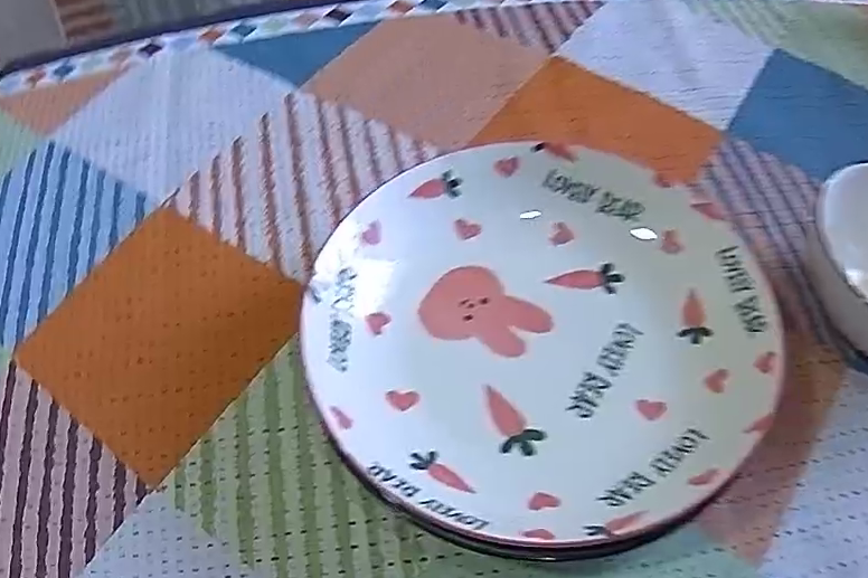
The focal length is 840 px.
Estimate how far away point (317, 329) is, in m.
0.334
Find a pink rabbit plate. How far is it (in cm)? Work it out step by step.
Pixel: (545, 341)
Edges: (305, 363), (781, 331)
Apparent span = sqrt((781 - 305)**2 + (363 - 331)**2) = 477 px
Actual span ~ 19.5 cm
Distance from the camera = focal length * actual span / apparent span = 840 * 19.5 / 477 = 34.3 cm
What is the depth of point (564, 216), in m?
0.384
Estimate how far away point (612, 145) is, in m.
0.459
